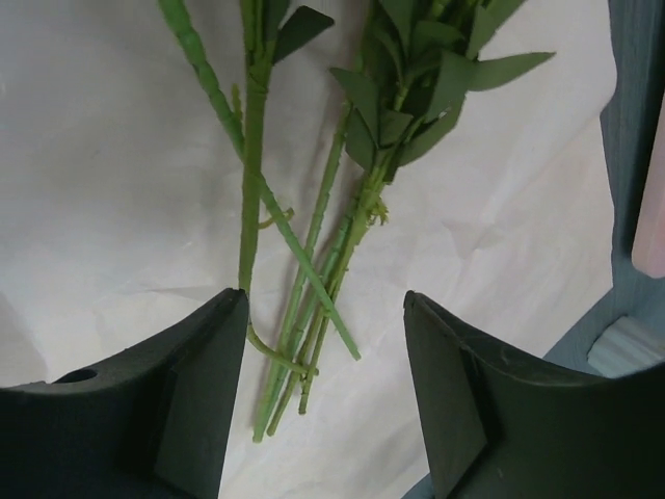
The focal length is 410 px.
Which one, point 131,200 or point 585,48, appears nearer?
point 131,200

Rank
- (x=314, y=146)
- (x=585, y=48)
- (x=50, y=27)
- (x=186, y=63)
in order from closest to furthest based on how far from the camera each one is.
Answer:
(x=50, y=27), (x=186, y=63), (x=314, y=146), (x=585, y=48)

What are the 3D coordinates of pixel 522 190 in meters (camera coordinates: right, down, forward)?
(0.125, -0.040, 0.269)

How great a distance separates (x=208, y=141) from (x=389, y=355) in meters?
0.20

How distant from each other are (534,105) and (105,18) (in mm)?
215

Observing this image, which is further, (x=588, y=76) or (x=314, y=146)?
(x=588, y=76)

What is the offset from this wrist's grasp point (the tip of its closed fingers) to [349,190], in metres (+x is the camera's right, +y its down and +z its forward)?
(0.011, -0.047, 0.047)

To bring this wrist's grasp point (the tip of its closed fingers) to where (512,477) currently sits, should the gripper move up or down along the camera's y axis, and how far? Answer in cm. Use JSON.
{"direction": "down", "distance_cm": 2.0}

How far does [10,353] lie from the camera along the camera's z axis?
151 millimetres

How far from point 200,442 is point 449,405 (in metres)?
0.06

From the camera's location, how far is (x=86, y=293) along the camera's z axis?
0.511 ft

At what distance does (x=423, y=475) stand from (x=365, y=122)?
17.09 inches

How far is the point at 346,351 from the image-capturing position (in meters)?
0.26

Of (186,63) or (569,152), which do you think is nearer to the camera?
(186,63)

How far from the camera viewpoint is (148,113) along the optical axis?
0.447 feet

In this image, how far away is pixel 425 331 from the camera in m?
0.12

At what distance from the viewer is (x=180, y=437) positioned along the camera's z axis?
84 millimetres

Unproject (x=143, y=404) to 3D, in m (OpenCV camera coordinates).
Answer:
(-0.032, 0.026, 0.068)

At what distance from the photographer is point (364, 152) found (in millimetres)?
170

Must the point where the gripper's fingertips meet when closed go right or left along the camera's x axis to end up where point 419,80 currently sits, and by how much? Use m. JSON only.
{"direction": "right", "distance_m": 0.033}

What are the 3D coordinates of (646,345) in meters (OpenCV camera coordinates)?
(0.381, 0.114, 0.490)

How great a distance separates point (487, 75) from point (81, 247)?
154 millimetres

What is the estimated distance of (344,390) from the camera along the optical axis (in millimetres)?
286

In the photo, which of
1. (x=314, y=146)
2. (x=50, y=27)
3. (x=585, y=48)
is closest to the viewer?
(x=50, y=27)

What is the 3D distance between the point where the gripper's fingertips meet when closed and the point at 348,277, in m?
0.08

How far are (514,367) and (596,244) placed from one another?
0.36 m

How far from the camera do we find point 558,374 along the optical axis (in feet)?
0.24
